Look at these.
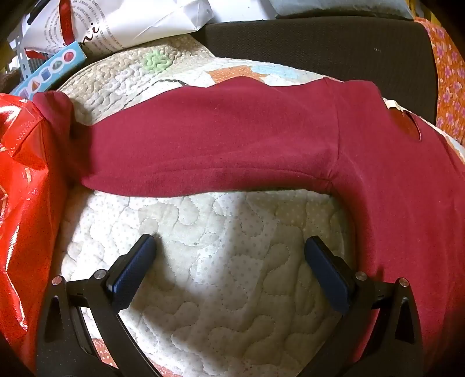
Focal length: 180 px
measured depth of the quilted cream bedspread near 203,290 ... 9 centimeters
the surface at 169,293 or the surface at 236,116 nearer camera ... the surface at 169,293
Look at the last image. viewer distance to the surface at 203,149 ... 13 centimeters
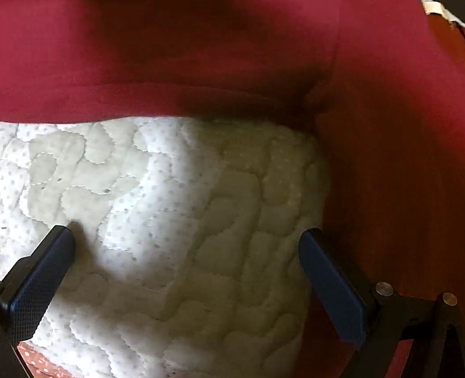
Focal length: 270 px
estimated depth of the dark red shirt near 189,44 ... 12 centimeters
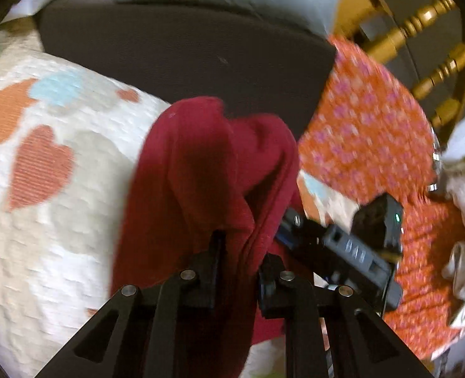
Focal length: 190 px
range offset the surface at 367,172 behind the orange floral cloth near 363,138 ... 10 centimeters
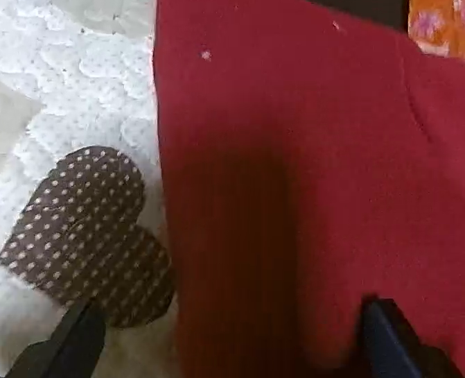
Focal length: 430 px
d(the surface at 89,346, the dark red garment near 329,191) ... 9 centimeters
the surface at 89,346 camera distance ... 10 centimeters
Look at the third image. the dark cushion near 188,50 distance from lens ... 23 centimeters
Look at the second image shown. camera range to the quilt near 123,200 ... 11 centimeters
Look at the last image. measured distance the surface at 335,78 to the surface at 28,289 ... 15 centimeters
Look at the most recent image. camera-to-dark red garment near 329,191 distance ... 14 centimeters
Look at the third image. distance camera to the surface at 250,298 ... 8 centimeters
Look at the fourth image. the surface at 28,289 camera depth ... 15 centimeters
